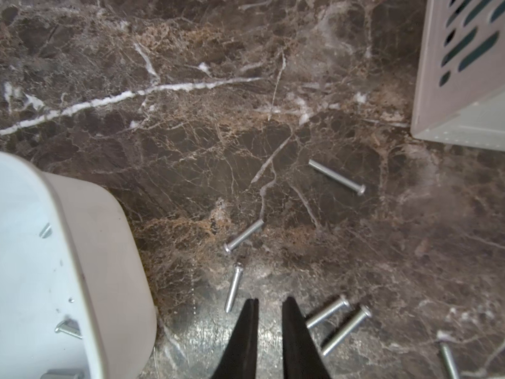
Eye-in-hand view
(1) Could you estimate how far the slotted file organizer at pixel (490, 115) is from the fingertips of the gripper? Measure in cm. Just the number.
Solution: 14.3
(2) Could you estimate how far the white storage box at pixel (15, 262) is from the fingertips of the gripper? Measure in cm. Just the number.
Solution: 22.1
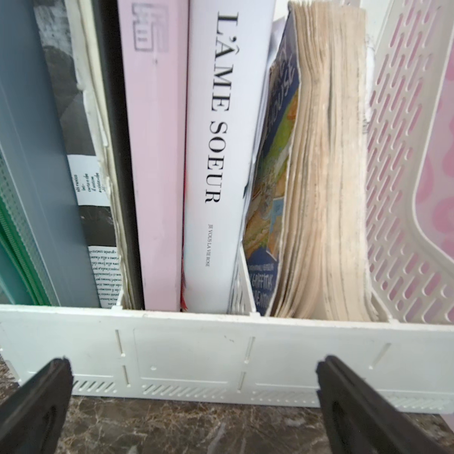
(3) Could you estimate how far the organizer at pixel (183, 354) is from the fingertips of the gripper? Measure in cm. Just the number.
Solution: 7.0
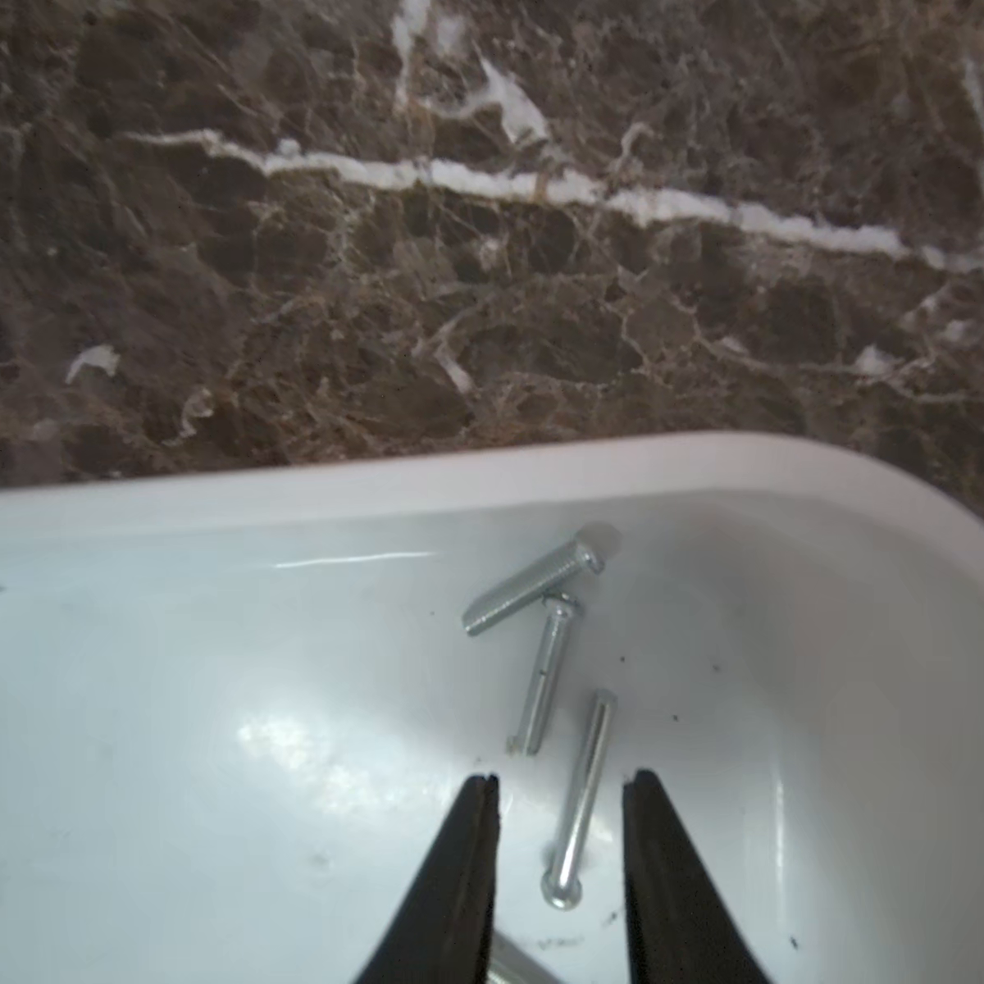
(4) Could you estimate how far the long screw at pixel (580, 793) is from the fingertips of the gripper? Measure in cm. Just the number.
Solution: 3.3
